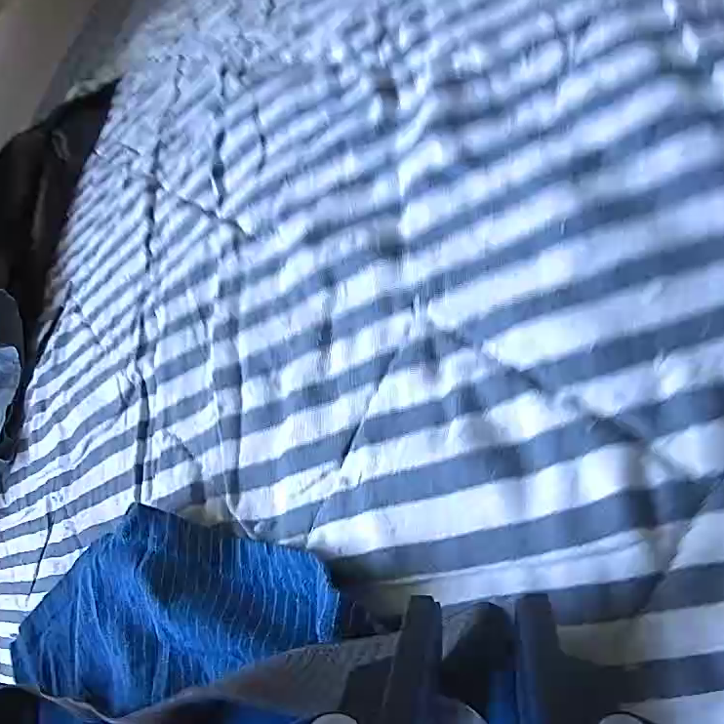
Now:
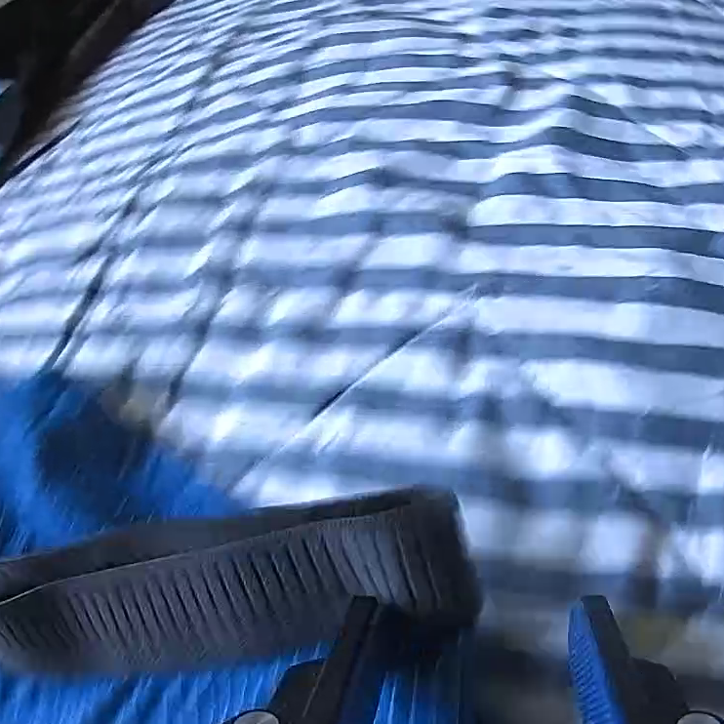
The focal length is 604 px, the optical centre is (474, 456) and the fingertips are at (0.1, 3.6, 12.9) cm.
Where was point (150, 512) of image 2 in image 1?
[253, 588]
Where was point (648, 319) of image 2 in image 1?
[570, 256]
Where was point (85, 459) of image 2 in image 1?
[190, 566]
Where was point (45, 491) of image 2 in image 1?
[167, 606]
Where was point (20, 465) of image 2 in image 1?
[141, 594]
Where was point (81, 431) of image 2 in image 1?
[178, 545]
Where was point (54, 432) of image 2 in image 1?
[156, 558]
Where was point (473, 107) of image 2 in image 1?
[364, 131]
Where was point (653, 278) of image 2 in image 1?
[561, 216]
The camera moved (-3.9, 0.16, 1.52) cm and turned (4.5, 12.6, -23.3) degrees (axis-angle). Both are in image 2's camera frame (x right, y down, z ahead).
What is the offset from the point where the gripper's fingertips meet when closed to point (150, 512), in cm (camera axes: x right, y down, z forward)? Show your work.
In image 1: (253, 588)
Lens distortion: too large to triangulate
Depth ≈ 16.1 cm
Right of the camera ≈ -9.7 cm
Down from the camera ≈ 1.7 cm
From the fingertips = (right, down, depth) - fingertips = (-9.7, 1.7, 16.1) - (0.1, 3.6, 12.9) = (-9.8, -1.9, 3.2) cm
Would closing now pinch that exact spot? no
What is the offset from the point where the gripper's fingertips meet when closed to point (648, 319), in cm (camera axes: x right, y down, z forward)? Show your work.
In image 1: (570, 256)
Lens distortion: small
With the camera's turn undone = (570, 256) rotated by (-4.5, -12.6, 23.3) degrees = (498, 336)
Disparity in x = 498 - 648 = -150 px
Pixels from centre = 498 - 474 = 24 px
Depth = (focal length * move right - pixels from centre * move ahead) / disparity = (604 * (-3.9) - 24 * 1.52) / (-150) = (-2355.6 - 36.48) / (-150) = -2392.08 / (-150) = 15.9 cm
Right of the camera ≈ 4.8 cm
Down from the camera ≈ -3.8 cm
From the fingertips = (right, down, depth) - fingertips = (4.8, -3.8, 15.9) - (0.1, 3.6, 12.9) = (4.7, -7.4, 3.0) cm
Would closing now pinch that exact spot? no
